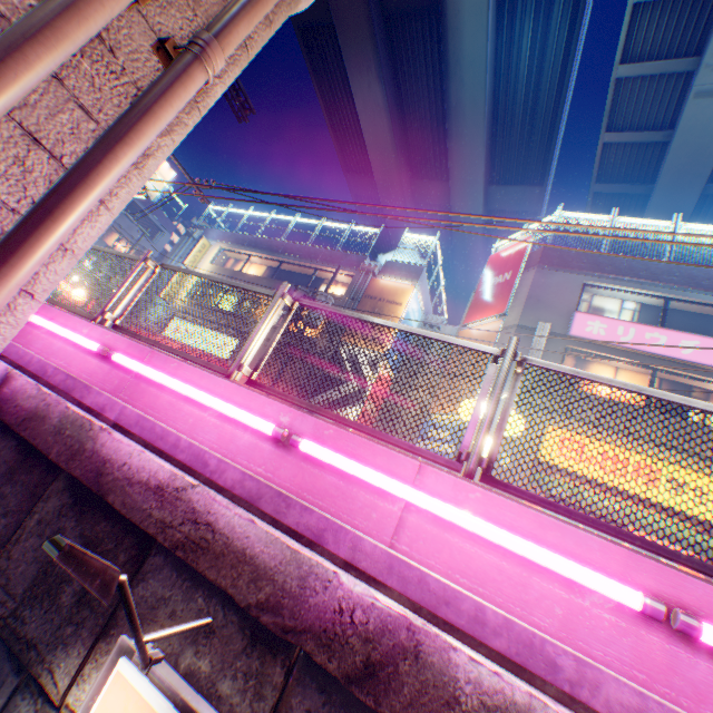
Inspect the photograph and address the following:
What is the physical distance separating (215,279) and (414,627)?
4424 mm

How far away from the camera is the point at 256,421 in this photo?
109 inches

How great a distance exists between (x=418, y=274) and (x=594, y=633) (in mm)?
19083

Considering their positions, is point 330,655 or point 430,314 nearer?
point 330,655

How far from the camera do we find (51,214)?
2027 mm

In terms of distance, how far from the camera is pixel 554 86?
70.0ft

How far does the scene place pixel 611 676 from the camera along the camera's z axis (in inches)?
57.7

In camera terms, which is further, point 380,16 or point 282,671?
point 380,16

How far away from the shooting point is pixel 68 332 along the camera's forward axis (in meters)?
3.95

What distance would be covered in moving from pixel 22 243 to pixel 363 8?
88.2 feet

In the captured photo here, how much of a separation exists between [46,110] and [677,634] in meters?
4.54

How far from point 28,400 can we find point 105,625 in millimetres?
2058

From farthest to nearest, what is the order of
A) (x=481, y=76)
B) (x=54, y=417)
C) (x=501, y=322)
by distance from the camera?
(x=481, y=76) → (x=501, y=322) → (x=54, y=417)

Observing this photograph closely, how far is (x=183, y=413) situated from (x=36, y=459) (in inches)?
47.6

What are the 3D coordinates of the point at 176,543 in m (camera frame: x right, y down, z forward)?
(-1.10, 1.14, 2.18)

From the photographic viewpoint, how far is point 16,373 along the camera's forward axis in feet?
11.0

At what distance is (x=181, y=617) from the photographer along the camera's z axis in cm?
214

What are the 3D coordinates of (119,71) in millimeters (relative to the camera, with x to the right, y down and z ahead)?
(-1602, -1926, 2412)

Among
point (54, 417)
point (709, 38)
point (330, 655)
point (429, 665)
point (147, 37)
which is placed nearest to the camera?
point (429, 665)

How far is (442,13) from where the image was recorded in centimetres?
1914

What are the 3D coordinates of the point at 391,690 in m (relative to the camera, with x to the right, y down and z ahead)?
(0.16, 1.50, 1.60)

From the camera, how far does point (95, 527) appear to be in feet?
8.45

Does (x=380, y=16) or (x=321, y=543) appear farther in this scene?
(x=380, y=16)
